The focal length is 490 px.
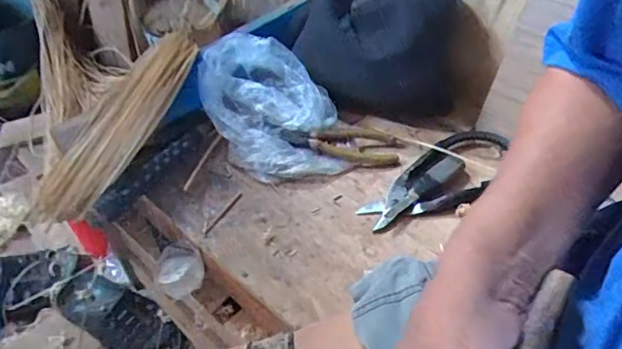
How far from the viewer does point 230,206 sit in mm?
570

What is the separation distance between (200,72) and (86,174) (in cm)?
18.2

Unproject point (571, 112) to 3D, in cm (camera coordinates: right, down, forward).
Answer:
(16.9, -4.0, 31.7)

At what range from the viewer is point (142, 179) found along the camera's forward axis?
0.571 m

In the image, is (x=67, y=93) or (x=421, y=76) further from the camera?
(x=67, y=93)

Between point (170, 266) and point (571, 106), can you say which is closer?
point (571, 106)

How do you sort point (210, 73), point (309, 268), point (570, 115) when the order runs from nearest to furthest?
point (570, 115), point (309, 268), point (210, 73)

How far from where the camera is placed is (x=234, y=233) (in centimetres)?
54.3

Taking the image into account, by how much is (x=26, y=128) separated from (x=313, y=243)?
0.887 metres

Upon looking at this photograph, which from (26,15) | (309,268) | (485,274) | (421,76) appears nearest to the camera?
(485,274)

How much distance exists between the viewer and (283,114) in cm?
62.4

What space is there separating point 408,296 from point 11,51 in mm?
1215

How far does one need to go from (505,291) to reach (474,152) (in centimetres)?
39.4

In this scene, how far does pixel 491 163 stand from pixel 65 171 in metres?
0.510

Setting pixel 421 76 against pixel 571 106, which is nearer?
pixel 571 106

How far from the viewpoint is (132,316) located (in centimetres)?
73.9

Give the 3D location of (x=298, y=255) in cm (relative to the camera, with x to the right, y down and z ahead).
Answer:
(-1.3, 8.6, 52.3)

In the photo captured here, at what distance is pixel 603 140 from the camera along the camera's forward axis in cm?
30.4

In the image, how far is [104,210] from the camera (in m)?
0.543

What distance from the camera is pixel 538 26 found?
0.568 metres

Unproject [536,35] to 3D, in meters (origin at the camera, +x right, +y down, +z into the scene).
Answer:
(0.263, -0.162, 0.572)

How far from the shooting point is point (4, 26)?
1.167 meters

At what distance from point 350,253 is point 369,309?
6.85 inches
